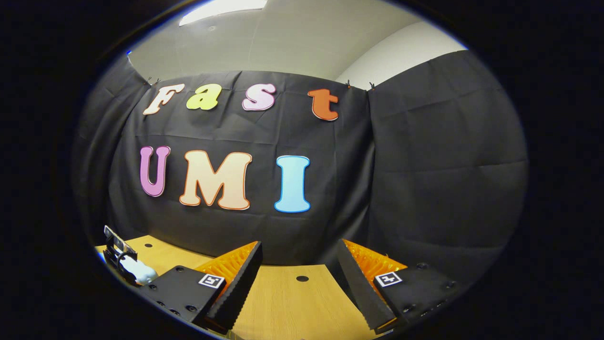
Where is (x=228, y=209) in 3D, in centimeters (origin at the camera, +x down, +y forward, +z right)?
(20.4, 63.0, -34.1)

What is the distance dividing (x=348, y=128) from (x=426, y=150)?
49.0 centimetres

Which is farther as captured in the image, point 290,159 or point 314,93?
point 314,93

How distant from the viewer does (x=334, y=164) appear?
2.615ft

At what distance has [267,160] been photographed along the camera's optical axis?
73.5cm

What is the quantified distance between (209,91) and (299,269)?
1269mm

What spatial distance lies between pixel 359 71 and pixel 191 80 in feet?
6.114

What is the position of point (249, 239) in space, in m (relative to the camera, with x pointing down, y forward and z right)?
(0.368, 0.623, -0.248)

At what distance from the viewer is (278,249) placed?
2.116 feet

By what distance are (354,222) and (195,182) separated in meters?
0.889

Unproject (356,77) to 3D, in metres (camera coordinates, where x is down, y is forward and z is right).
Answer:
(-1.359, 1.544, 0.699)

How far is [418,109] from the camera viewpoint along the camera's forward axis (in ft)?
1.866

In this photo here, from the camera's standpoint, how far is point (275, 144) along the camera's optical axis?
766 millimetres

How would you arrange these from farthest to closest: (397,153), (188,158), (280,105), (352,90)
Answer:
(352,90)
(280,105)
(397,153)
(188,158)

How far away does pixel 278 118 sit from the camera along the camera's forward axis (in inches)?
31.34

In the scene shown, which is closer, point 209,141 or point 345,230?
point 209,141

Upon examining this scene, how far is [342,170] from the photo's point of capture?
0.800 m

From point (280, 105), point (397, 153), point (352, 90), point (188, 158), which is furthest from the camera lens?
point (352, 90)

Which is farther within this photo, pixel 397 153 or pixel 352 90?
pixel 352 90

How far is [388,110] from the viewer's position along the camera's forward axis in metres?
0.784

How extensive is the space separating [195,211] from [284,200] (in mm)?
454

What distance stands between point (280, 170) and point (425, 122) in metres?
0.792

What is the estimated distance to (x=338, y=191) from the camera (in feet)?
2.543
